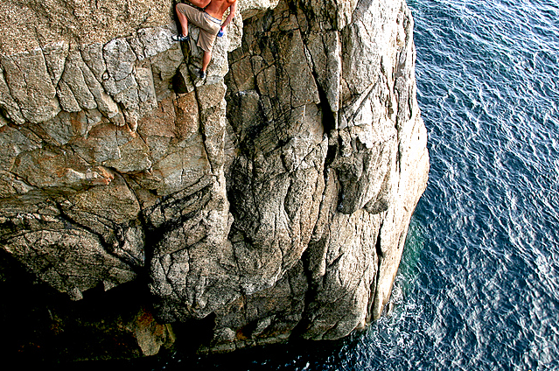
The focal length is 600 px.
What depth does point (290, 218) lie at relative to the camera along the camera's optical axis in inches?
1004

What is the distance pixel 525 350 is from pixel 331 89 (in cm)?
1776

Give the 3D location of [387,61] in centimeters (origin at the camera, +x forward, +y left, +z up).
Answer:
(2706, -489, 560)

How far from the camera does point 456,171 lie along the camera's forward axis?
125 ft

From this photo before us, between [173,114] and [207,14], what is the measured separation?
13.4ft

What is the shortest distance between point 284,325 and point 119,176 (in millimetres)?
12345

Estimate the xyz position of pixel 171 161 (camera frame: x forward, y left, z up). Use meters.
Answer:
(22.15, 4.01, 0.90)

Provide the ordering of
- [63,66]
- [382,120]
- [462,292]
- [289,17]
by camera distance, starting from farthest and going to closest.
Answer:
[462,292], [382,120], [289,17], [63,66]

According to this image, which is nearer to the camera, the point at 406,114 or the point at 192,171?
the point at 192,171

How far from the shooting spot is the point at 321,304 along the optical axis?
95.7 ft

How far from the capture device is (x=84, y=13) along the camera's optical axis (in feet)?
58.6

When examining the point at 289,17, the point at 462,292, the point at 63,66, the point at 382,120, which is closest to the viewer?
the point at 63,66

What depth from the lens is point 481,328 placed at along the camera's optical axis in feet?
104

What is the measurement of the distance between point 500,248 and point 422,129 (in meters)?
8.16

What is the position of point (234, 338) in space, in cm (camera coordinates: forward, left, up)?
(2924, 222, -740)

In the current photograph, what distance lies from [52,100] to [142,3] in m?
4.23

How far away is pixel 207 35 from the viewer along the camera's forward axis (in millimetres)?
19059

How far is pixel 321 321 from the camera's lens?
29.7 m

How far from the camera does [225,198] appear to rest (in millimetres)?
24121

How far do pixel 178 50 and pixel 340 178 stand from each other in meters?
9.80

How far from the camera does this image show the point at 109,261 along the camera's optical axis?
23.9 meters

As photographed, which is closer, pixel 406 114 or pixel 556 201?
pixel 406 114

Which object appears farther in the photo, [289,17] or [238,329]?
[238,329]
